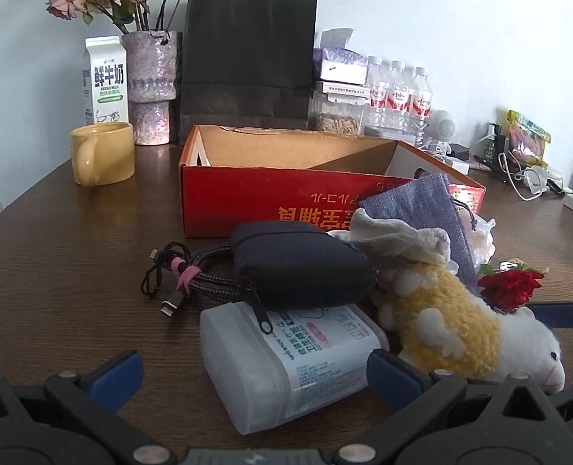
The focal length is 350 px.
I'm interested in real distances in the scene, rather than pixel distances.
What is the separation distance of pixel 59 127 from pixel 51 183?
1.224ft

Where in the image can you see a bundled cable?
(182, 276)

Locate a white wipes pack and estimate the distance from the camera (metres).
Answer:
(285, 361), 0.147 metres

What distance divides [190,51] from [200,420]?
657 millimetres

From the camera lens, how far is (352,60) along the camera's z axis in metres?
0.636

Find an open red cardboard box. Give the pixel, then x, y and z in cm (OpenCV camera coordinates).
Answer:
(258, 197), at (-2.5, -3.2, 31.7)

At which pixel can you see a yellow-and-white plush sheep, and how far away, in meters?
[455,333], 0.160 meters

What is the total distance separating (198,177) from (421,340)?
0.222m

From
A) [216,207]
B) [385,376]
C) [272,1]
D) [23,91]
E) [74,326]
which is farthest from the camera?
[23,91]

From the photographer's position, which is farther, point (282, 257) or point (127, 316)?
point (127, 316)

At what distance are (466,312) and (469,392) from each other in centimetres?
9.7

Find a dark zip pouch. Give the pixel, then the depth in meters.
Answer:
[296,267], 0.173 meters

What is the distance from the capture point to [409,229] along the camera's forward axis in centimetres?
19.4

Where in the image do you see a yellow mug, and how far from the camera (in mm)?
(102, 153), 424 mm

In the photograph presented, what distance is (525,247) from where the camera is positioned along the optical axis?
16.51 inches

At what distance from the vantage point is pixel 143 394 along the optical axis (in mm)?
168

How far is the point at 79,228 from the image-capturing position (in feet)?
1.090

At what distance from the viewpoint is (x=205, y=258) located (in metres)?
0.290

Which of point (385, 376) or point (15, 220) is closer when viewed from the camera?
point (385, 376)

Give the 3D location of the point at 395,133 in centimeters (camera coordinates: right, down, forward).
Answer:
(23.8, -21.8, 72.0)

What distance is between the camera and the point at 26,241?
296mm

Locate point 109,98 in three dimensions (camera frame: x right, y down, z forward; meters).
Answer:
(-0.324, -0.260, 0.566)

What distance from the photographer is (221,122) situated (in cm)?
67.9
